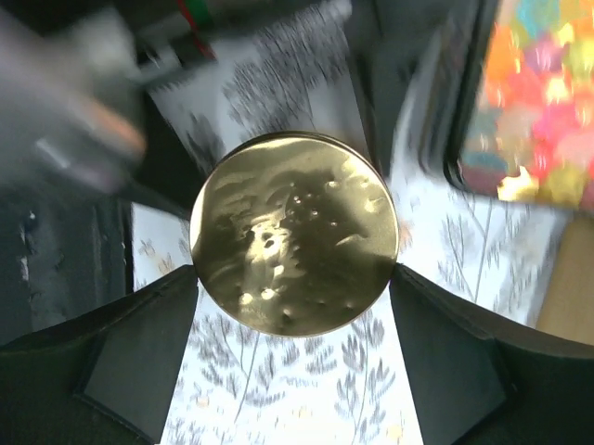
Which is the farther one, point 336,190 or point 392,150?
point 392,150

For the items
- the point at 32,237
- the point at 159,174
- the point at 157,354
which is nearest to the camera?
the point at 157,354

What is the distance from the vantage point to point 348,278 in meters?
0.143

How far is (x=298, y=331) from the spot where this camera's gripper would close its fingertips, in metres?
0.024

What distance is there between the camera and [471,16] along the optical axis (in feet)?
0.463

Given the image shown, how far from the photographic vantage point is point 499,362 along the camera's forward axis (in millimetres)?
70

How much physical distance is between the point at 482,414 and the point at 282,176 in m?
0.092

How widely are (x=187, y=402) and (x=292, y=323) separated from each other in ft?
0.478

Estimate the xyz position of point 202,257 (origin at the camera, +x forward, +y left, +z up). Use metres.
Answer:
(0.142, 0.037, -0.012)

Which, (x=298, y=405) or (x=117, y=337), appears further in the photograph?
(x=298, y=405)

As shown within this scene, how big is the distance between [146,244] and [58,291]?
7.2cm

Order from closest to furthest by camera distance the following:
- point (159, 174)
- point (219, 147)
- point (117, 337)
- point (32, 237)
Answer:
point (117, 337), point (159, 174), point (219, 147), point (32, 237)

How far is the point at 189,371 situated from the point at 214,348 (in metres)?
0.026

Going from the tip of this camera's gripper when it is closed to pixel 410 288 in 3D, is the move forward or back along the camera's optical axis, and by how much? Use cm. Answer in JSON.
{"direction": "back", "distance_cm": 2.6}

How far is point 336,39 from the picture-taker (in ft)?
0.597

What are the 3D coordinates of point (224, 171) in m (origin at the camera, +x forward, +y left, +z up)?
(0.133, 0.027, 0.020)

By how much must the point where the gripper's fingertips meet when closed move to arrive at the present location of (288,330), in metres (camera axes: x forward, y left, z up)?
(0.000, 0.002, -0.023)

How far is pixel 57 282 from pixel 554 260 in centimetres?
30.0

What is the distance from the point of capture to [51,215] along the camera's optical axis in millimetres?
218

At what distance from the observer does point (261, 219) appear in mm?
136

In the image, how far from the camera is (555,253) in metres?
0.202

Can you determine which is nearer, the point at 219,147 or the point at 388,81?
the point at 388,81

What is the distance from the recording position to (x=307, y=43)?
0.183 meters

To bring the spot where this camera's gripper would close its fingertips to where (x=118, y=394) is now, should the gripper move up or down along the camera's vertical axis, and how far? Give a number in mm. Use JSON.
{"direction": "down", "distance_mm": 20}

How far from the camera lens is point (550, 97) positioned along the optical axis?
17.2 centimetres

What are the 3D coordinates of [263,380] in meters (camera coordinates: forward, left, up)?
(0.237, 0.022, -0.100)

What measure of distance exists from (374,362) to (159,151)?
0.174 meters
